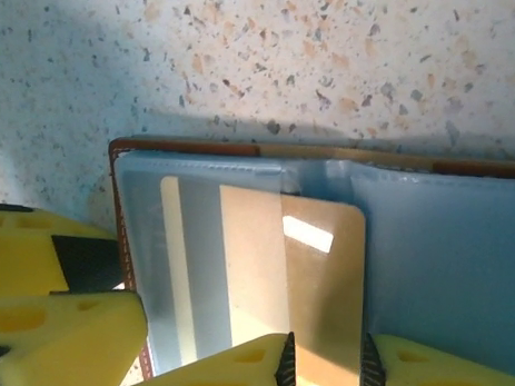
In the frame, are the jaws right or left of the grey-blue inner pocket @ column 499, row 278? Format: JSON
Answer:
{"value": "left"}
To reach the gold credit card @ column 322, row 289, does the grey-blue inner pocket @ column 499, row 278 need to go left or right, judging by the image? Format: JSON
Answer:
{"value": "left"}
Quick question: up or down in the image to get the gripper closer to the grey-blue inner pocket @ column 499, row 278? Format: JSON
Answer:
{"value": "up"}
